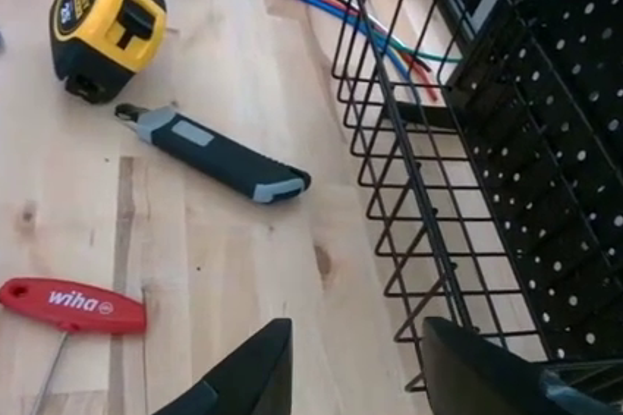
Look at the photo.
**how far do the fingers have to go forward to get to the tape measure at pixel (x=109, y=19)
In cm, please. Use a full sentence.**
The along-axis distance from the fingertips to the tape measure at pixel (x=109, y=19) works out to 24.5 centimetres.

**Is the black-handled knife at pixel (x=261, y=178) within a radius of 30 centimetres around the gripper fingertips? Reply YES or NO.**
YES

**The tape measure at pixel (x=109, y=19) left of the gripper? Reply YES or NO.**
YES

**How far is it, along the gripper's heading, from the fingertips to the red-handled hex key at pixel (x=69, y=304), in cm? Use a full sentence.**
The approach depth from the fingertips to the red-handled hex key at pixel (x=69, y=304) is about 13.3 centimetres.

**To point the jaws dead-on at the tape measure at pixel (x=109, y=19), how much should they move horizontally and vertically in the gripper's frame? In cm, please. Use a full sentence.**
It's 14.2 centimetres left and 9.1 centimetres up in the gripper's frame.

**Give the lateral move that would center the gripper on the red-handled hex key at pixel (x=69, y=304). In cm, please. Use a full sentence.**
The TCP must translate sideways to align with the red-handled hex key at pixel (x=69, y=304), by 14.1 centimetres left.

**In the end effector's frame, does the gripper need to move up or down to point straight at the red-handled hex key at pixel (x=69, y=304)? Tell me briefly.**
Move down.

